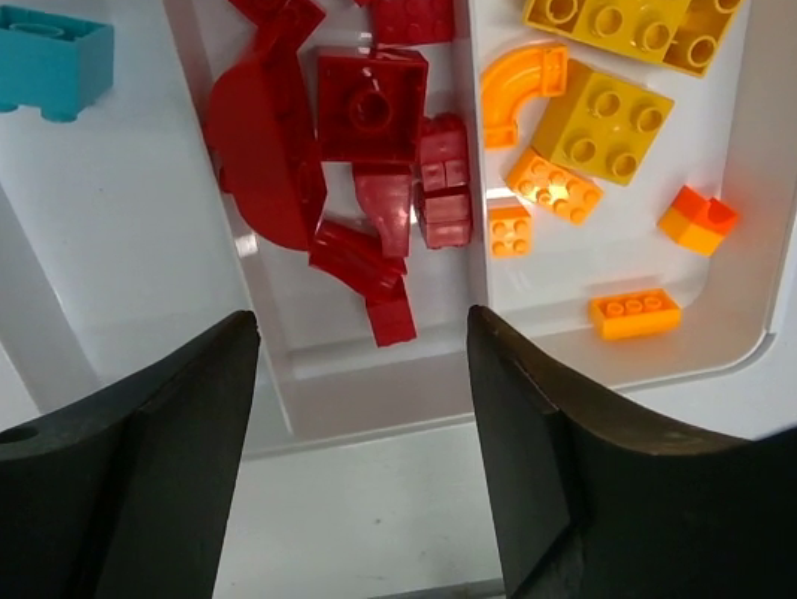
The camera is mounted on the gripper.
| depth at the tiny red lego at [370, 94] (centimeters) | 17.6 |
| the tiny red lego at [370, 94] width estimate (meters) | 0.031 |
